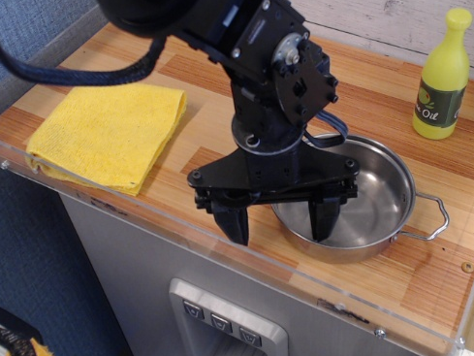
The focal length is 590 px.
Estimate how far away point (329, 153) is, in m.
0.356
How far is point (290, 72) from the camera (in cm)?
25.9
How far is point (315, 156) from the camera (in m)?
0.355
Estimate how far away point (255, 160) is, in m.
0.322
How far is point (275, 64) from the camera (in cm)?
25.1
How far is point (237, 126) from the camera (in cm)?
31.4
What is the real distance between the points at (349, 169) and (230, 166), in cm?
7.1
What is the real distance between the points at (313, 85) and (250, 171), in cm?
7.2
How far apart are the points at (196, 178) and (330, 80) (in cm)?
10.7
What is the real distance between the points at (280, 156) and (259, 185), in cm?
4.1
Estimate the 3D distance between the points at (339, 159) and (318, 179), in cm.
1.9
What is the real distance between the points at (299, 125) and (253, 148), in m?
0.028
